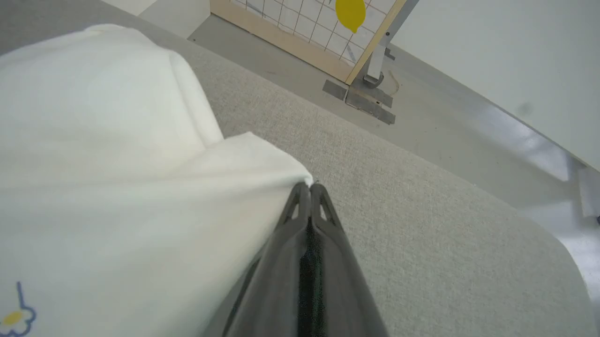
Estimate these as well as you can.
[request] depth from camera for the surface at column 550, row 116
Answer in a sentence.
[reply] Measured from the camera, the surface at column 550, row 116 is 74.1 centimeters away.
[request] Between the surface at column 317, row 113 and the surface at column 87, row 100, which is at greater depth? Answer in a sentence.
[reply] Out of the surface at column 317, row 113 and the surface at column 87, row 100, the one further from the camera is the surface at column 317, row 113.
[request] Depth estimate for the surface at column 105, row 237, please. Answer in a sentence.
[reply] The distance from the camera to the surface at column 105, row 237 is 10.7 centimeters.
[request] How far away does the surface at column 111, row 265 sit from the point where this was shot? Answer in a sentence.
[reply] Seen from the camera, the surface at column 111, row 265 lies at a depth of 10.6 centimeters.
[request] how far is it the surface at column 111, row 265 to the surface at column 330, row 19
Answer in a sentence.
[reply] Measured point to point, the surface at column 111, row 265 and the surface at column 330, row 19 are 65.7 centimeters apart.
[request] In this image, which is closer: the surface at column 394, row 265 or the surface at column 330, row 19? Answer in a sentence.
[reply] Of the surface at column 394, row 265 and the surface at column 330, row 19, the shallower in depth is the surface at column 394, row 265.
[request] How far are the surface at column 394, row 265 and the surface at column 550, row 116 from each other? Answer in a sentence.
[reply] The straight-line distance between the surface at column 394, row 265 and the surface at column 550, row 116 is 99.7 centimeters.
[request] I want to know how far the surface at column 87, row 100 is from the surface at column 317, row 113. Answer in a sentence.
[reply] From the surface at column 87, row 100 to the surface at column 317, row 113 it is 15.9 centimeters.
